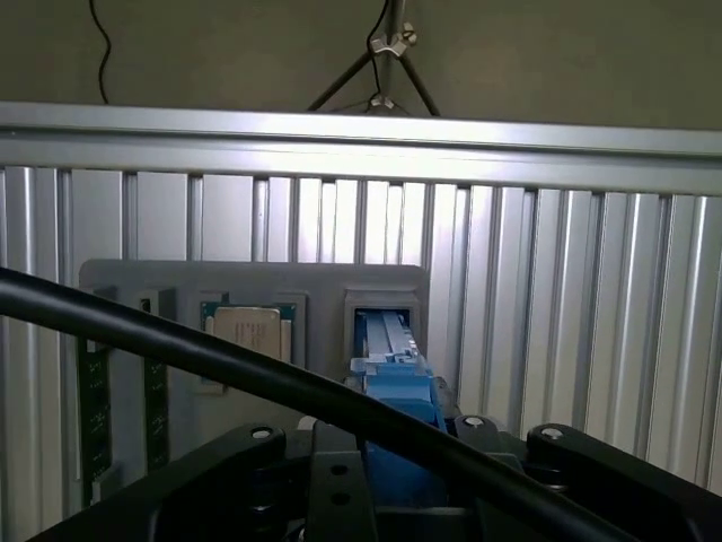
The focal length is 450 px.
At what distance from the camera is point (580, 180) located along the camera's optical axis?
0.262 metres

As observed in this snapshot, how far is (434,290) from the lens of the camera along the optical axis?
0.871 feet

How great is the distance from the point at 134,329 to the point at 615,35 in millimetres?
1396

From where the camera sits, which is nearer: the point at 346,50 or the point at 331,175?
the point at 331,175

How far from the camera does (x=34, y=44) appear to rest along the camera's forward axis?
1.082 meters

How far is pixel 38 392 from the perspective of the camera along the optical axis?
0.274 meters

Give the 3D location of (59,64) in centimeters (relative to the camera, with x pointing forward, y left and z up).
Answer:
(108.2, 74.3, 52.0)

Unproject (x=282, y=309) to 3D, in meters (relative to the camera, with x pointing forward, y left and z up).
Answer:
(0.249, 0.044, -0.019)

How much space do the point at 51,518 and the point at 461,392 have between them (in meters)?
0.272

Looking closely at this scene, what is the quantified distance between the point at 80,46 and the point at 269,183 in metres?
1.152

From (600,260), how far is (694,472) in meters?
0.147

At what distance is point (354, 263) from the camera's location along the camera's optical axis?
0.264 m

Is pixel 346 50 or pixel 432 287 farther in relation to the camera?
pixel 346 50

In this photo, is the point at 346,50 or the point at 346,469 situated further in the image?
the point at 346,50

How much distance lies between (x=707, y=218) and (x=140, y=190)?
0.341 m

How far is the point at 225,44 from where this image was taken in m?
1.083

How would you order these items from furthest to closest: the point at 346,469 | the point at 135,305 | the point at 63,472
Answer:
the point at 63,472 → the point at 135,305 → the point at 346,469

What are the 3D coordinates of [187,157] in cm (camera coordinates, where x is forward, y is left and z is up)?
(26.1, 10.2, 7.0)

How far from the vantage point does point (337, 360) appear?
0.260m

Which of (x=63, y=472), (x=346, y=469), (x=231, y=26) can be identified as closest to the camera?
(x=346, y=469)

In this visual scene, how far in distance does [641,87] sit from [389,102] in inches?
28.06

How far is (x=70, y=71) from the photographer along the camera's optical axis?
1082 mm

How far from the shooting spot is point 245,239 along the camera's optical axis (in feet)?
0.865
